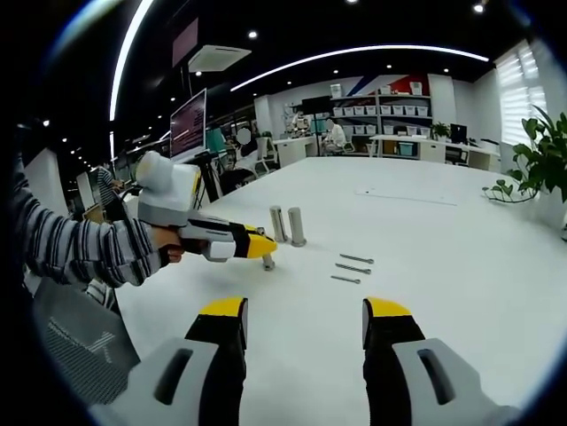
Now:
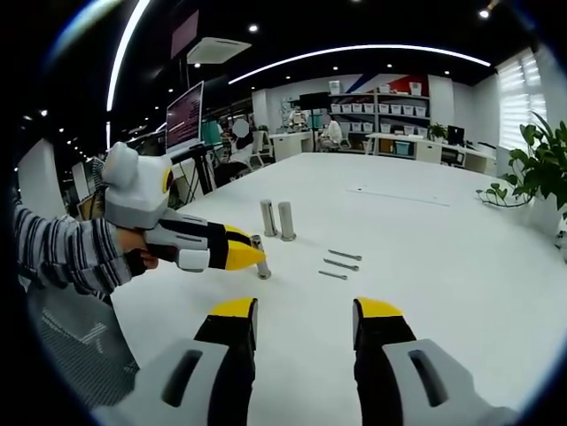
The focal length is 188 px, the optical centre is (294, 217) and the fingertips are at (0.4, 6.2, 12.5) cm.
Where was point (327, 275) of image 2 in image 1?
[339, 279]
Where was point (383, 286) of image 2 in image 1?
[394, 287]
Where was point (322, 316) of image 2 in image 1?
[334, 319]
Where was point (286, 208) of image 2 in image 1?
[296, 213]
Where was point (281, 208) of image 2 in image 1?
[290, 213]
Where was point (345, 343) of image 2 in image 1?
[353, 343]
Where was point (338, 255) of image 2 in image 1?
[350, 259]
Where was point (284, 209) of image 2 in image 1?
[294, 214]
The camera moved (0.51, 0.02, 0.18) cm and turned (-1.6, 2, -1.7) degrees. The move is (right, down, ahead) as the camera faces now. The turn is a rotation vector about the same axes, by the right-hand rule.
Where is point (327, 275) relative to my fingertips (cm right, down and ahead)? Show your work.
Match in image 1: (339, 279)
Lens distortion: small
With the camera's turn undone = (339, 279) rotated by (1.6, -2, 1.7) degrees = (330, 274)
Parallax in x = 330 − 327 = 3 px, too small to triangulate
Depth by eye ≈ 23.8 cm
Right of the camera ≈ 4.2 cm
Down from the camera ≈ 7.7 cm
From the fingertips = (right, down, depth) − fingertips = (4.2, 7.7, 23.8) − (0.4, 6.2, 12.5) = (3.8, 1.5, 11.3) cm
Between the fingers? no
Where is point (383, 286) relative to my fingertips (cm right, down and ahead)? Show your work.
Match in image 1: (394, 287)
Lens distortion: too large to triangulate
Depth by eye ≈ 20.5 cm
Right of the camera ≈ 11.0 cm
Down from the camera ≈ 8.6 cm
From the fingertips = (right, down, depth) − fingertips = (11.0, 8.6, 20.5) − (0.4, 6.2, 12.5) = (10.6, 2.4, 8.0) cm
Between the fingers? no
